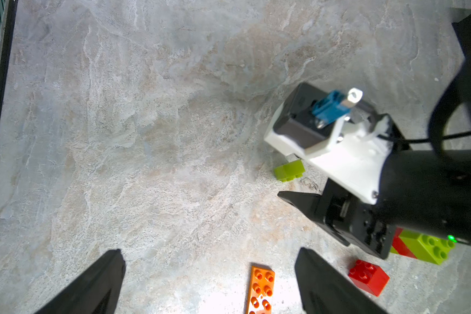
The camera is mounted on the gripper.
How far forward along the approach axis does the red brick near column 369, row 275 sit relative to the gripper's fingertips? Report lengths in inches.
3.6 in

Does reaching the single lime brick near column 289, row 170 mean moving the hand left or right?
right

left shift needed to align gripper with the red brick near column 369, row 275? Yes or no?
no

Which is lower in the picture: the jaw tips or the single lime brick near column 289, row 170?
the jaw tips

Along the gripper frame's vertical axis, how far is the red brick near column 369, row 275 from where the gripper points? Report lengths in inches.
down: 6.6 in

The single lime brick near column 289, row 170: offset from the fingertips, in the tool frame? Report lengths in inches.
right: 4.8 in, down: 2.2 in, forward: 6.9 in

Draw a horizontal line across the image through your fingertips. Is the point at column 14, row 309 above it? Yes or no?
no

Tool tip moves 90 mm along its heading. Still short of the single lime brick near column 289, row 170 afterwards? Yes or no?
yes

